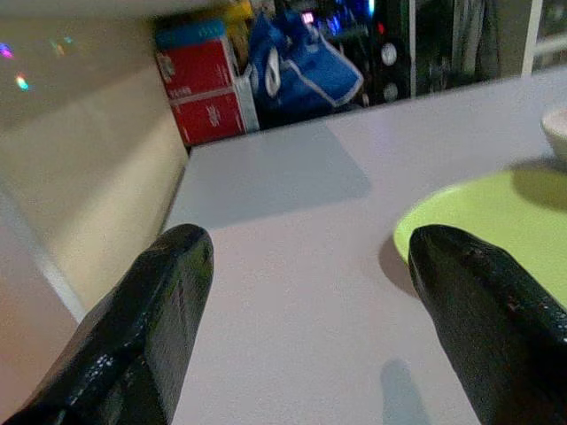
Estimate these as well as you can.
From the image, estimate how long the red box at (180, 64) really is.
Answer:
~15.1cm
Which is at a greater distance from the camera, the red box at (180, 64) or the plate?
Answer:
the red box
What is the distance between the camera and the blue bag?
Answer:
~84.5cm
